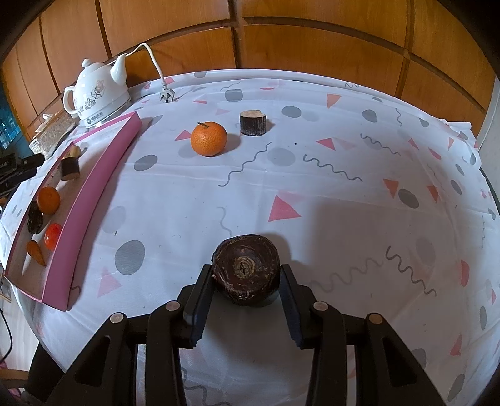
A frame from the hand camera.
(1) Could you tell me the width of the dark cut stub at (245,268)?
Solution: 3.9 centimetres
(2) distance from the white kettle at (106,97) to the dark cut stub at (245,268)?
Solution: 48.5 centimetres
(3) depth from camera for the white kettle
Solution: 29.3 centimetres
